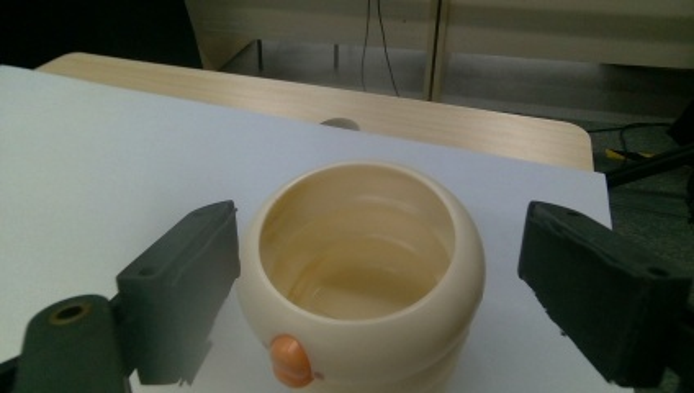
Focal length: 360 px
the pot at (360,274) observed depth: 0.222 m
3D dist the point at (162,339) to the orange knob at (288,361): 0.061 m
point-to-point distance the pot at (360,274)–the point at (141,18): 1.229 m
